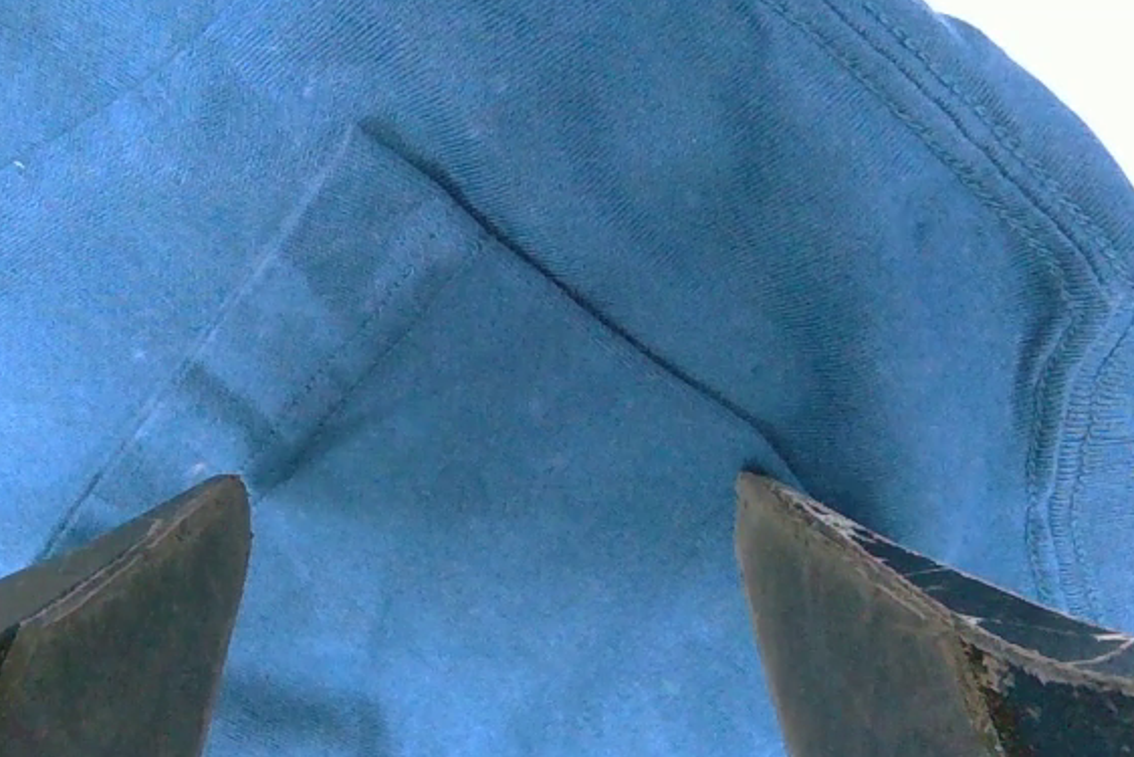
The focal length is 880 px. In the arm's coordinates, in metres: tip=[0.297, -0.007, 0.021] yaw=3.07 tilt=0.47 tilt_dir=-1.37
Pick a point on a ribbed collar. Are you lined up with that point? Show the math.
Ribbed collar: at (1132, 396)
Spot straight below the gripper: (498, 481)
Offset right in the image ≈ 0.101 m
Offset up in the image ≈ 0.022 m
Image right, in the arm's axes = (cos(yaw), sin(yaw)) = (cos(3.07), sin(3.07)) = (-0.997, 0.072)
Image up, in the arm's axes = (-sin(yaw), cos(yaw)) = (-0.072, -0.997)
Move = offset right × image right + offset up × image up = 0.101 × (-0.997, 0.072) + 0.022 × (-0.072, -0.997) = (-0.102, -0.015) m
Goal = tip + move = (0.297, -0.007) + (-0.102, -0.015) = (0.195, -0.022) m
Length of the move = √((-0.102)² + (-0.015)²) = 0.103 m
Lined up (within 0.02 m)? 0.103 ≥ 0.02, so no
